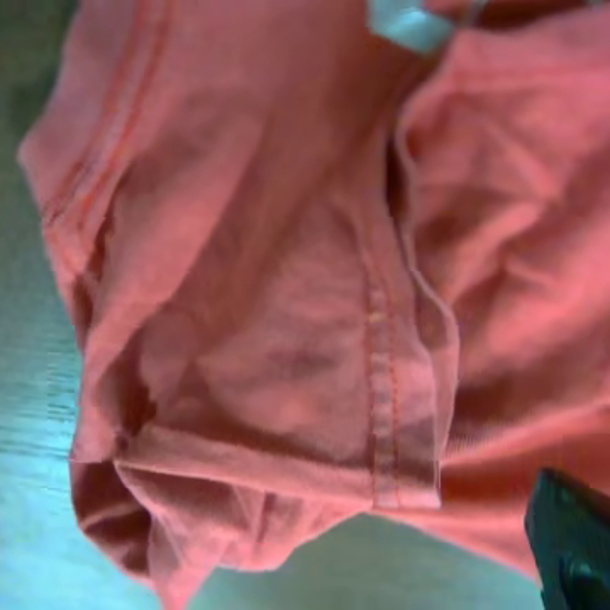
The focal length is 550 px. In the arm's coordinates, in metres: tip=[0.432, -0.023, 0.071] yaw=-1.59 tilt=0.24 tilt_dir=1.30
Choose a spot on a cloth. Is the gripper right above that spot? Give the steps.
Cloth: at (427, 270)
Spot straight below the gripper: (307, 364)
Gap right in the picture ≈ 0.027 m
Gap up in the picture ≈ 0.026 m
Picture right, in the arm's axes = (cos(yaw), sin(yaw)) = (cos(-1.59), sin(-1.59)) = (-0.019, -1.000)
Picture up, in the arm's axes = (-sin(yaw), cos(yaw)) = (1.000, -0.019)
Move = gap right * picture right + gap up * picture up = 0.027 * (-0.019, -1.000) + 0.026 * (1.000, -0.019) = (0.025, -0.027) m
Target = tip + move = (0.432, -0.023) + (0.025, -0.027) = (0.457, -0.050) m
Distance to move = sqrt(0.025^2 + (-0.027)^2) = 0.037 m
Lined up (within 0.02 m)? 0.037 >= 0.02, so no
